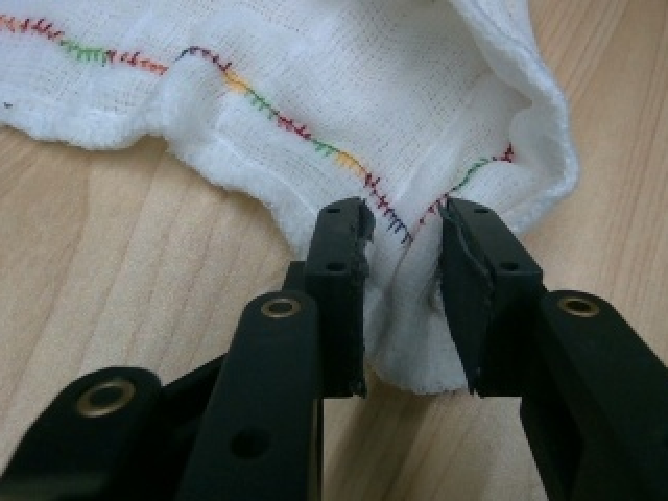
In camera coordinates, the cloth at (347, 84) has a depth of 11 centimeters.
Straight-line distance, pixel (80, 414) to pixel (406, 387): 6 centimeters.
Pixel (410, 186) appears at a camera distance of 11 centimeters.
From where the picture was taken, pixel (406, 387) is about 10 centimeters away.
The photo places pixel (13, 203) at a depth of 12 centimeters.
